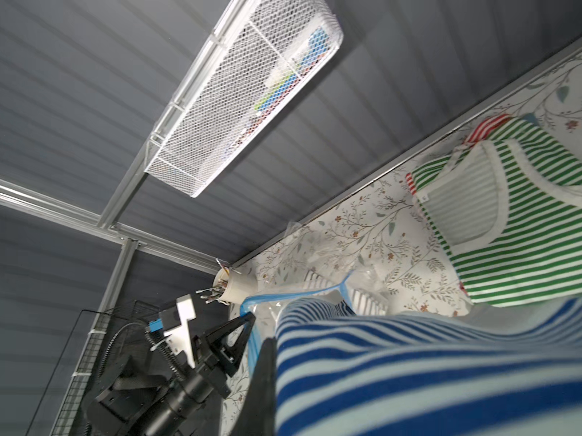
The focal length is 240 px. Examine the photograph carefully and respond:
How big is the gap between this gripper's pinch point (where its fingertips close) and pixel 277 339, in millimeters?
6

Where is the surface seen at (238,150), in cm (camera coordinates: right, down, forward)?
(-9.1, -11.0, 42.0)

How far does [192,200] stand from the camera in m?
0.704

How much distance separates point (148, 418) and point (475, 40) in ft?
2.447

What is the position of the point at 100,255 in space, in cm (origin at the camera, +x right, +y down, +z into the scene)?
(-56.2, 10.4, 70.7)

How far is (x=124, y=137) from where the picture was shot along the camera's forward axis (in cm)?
53.2

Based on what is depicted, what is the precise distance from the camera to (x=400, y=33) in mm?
418

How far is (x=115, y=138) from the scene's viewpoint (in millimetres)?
533

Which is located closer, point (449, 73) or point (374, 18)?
point (374, 18)

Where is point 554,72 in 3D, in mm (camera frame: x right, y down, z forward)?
(465, -239, 439)

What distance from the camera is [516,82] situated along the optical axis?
489 mm

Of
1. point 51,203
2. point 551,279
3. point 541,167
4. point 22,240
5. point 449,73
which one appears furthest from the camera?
point 51,203

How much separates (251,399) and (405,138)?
0.625m

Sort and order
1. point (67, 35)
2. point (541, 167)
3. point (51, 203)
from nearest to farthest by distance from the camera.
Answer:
point (541, 167) → point (67, 35) → point (51, 203)

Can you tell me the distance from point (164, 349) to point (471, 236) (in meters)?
0.485

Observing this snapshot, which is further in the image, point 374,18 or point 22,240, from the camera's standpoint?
point 22,240

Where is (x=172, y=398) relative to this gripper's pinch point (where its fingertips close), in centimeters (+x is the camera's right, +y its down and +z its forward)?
(-15.9, 18.0, 23.7)

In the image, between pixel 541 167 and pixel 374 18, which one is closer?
pixel 541 167

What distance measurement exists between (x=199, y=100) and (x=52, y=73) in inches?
11.12

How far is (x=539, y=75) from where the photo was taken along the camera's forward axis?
1.526ft

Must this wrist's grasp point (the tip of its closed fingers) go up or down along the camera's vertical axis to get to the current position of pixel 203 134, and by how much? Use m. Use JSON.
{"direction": "up", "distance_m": 0.186}

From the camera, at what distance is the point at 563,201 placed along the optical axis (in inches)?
12.73

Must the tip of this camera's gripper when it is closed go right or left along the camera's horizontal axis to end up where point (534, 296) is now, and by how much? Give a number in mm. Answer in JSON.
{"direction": "right", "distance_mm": 313}

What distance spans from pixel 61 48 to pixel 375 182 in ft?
2.200

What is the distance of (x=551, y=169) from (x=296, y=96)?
413 millimetres

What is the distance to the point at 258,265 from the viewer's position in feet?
2.834

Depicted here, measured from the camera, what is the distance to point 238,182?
65.8cm
